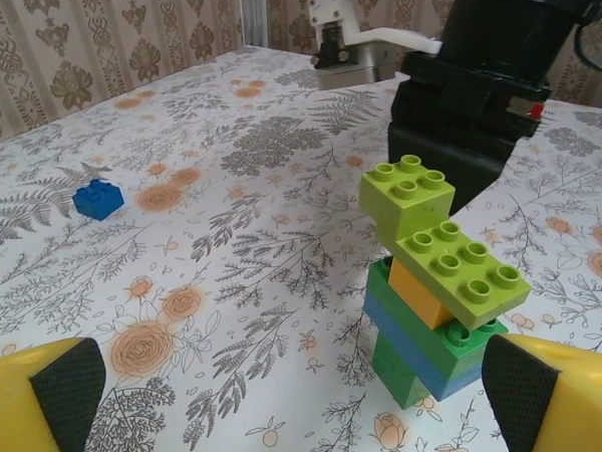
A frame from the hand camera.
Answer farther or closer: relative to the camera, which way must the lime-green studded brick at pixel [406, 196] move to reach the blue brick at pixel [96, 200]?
Farther.

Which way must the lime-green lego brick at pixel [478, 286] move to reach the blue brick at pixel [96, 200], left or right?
Left.

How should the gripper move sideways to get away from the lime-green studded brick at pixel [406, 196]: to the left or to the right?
Left.

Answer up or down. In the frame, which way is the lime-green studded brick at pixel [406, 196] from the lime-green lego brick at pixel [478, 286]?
Up.

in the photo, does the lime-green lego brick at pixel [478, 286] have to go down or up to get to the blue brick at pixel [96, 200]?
Up.

